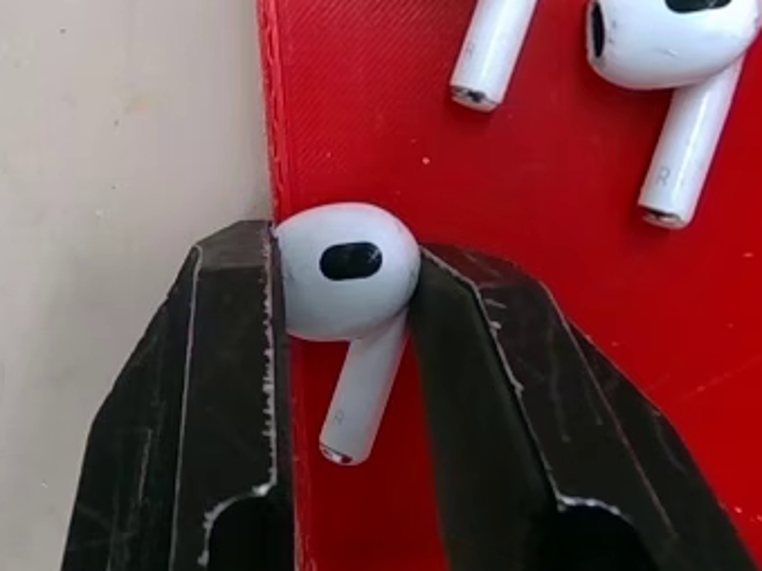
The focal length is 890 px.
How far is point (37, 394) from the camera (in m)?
0.111
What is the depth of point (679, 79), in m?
0.101
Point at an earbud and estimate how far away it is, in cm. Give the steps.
Position in the image: (675, 19)
Endpoints: (588, 52), (730, 103)
Size in the image = √((730 − 588)² + (103 − 52)²) = 151 px
True size ≈ 1.7 cm
Depth = focal length × true size / size in the image = 890 × 1.7 / 151 = 10.0 cm
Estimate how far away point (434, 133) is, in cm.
10.8
